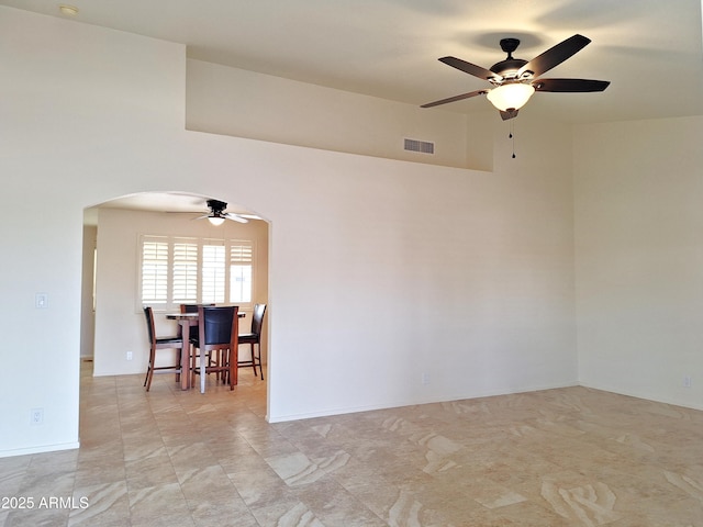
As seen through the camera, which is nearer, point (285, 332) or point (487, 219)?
point (285, 332)

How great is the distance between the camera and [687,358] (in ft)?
17.5

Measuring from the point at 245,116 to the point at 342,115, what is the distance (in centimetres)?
112

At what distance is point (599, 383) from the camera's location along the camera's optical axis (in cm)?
618

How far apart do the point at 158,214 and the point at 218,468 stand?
5.00 m

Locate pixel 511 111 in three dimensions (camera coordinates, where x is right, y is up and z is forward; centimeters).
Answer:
(120, 114, 364)

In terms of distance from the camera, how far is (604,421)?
472 cm

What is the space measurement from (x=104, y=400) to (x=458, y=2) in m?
5.26

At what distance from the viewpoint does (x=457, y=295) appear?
5660mm

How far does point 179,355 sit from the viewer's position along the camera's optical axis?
23.2ft

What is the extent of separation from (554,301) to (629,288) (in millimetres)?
871

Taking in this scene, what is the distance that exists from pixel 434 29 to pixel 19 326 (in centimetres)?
391

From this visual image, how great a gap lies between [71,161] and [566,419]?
5.01 m

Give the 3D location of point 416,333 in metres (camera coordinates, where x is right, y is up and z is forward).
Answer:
(0.73, -0.77, 5.40)

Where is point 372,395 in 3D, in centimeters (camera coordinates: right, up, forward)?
(23, -139, 512)

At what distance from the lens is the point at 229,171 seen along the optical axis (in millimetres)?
4523

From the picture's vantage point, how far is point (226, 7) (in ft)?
11.8

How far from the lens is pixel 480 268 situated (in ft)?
19.1

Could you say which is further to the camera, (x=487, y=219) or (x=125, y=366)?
(x=125, y=366)

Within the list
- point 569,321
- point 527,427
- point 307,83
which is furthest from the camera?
point 569,321

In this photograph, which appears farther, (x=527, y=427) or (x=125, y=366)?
(x=125, y=366)

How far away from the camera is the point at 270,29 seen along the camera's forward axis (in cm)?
394

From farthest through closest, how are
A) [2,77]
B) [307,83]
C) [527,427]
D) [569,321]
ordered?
[569,321], [307,83], [527,427], [2,77]
